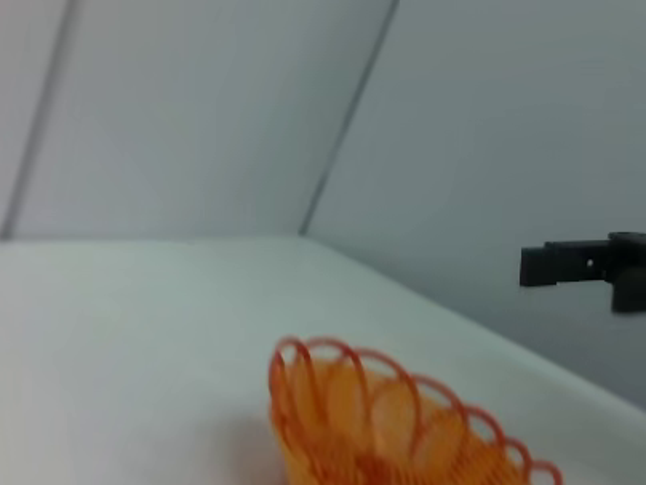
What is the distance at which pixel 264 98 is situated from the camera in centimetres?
77.4

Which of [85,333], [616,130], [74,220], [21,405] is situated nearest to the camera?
[21,405]

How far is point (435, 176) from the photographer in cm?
90.4

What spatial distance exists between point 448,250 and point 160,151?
1.065ft

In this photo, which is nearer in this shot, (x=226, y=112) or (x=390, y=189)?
(x=226, y=112)

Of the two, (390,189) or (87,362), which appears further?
(390,189)

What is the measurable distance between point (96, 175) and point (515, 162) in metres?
0.398

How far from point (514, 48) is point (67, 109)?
43.2 centimetres

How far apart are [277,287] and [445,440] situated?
272 mm

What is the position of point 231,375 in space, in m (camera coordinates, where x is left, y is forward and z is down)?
(0.051, 0.535, 0.074)

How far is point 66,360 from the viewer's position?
1.545ft

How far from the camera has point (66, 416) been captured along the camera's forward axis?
16.46 inches

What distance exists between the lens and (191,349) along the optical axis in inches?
21.59

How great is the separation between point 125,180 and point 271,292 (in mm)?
135

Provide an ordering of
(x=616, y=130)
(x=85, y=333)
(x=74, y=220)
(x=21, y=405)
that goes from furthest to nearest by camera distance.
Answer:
(x=616, y=130) > (x=74, y=220) > (x=85, y=333) > (x=21, y=405)

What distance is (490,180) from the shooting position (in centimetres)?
88.6

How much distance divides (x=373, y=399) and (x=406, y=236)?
0.424 meters

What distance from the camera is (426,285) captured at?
0.917 m

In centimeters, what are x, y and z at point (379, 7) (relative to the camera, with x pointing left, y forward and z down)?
(-4.9, 87.1, -20.6)

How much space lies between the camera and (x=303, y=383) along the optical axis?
48.1cm

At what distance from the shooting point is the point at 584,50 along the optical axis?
0.848m

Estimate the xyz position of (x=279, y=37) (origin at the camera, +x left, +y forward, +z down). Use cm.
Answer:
(3.4, 75.2, -15.6)
